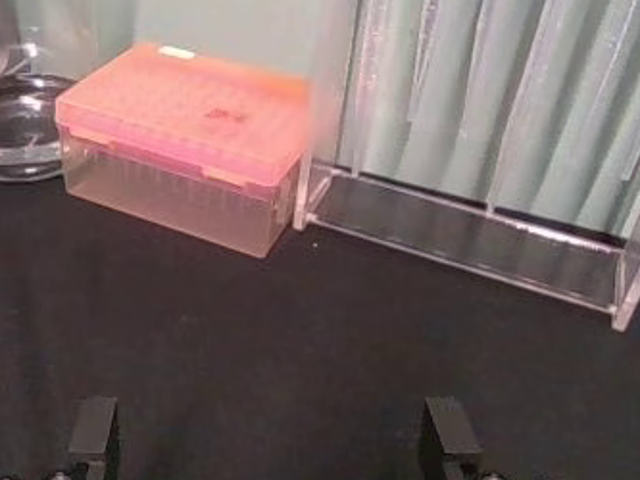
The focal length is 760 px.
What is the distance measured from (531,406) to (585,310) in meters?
0.068

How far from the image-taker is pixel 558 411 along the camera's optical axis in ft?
0.979

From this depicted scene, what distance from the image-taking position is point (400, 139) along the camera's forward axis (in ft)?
1.310

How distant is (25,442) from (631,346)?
0.793 feet

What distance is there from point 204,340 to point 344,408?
6.2 cm

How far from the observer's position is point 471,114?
38.0cm

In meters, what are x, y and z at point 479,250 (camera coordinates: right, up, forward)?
(0.075, -0.004, 0.372)

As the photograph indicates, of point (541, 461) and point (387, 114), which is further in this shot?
point (387, 114)

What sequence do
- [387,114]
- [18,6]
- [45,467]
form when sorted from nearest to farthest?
[45,467]
[18,6]
[387,114]

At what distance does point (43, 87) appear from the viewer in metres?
0.348

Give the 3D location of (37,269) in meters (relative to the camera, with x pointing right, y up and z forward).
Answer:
(-0.124, -0.013, 0.324)

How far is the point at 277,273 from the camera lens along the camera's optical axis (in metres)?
0.342

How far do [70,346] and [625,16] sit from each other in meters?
0.269

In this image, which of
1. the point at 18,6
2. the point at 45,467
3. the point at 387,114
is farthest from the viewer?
the point at 387,114

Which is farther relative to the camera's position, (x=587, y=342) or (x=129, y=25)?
(x=129, y=25)

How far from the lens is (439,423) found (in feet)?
0.529

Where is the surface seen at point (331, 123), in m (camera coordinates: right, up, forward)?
(0.005, 0.059, 0.380)

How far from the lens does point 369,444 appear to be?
0.276 m

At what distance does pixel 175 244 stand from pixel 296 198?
2.42 inches

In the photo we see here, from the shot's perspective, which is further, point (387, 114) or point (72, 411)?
point (387, 114)

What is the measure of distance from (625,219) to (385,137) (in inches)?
4.84

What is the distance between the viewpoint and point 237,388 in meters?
0.287

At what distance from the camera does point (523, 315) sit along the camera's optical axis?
340 mm
